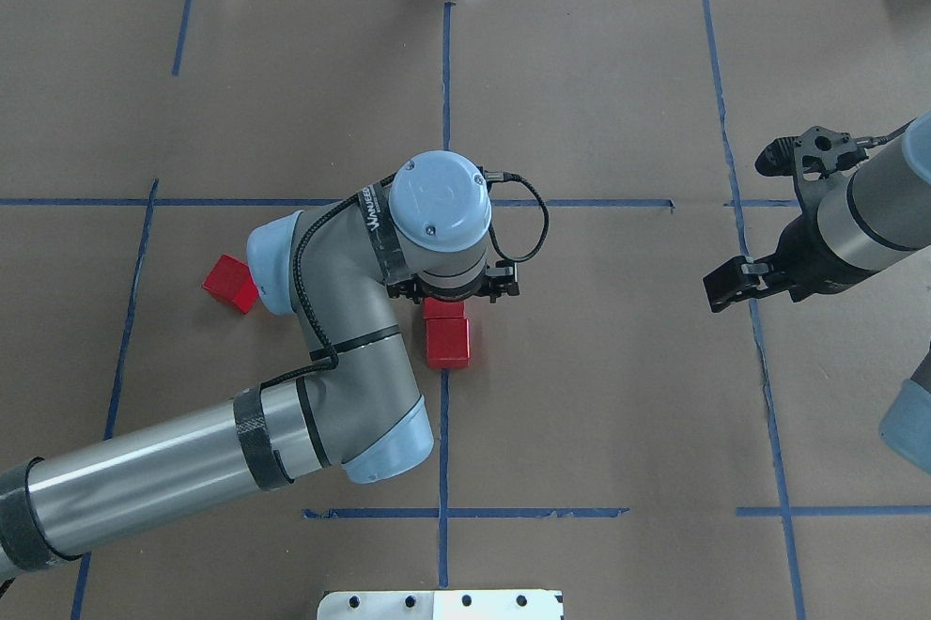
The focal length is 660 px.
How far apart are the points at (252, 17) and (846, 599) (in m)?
1.10
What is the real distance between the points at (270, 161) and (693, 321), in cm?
61.4
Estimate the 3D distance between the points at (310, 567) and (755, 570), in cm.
49.8
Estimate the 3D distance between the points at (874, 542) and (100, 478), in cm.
79.8
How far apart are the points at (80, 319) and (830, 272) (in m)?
0.84
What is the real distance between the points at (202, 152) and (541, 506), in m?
0.66
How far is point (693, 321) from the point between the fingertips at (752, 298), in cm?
15.2
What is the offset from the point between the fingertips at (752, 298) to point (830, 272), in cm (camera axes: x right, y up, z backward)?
-0.5, 2.5, 15.5
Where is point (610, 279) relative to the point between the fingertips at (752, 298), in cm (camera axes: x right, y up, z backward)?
-11.3, 2.0, -16.5
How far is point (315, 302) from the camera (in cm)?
50.7
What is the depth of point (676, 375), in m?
0.82
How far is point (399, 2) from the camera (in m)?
1.02
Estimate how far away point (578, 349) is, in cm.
82.5
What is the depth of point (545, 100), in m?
0.96
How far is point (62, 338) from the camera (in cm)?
82.6
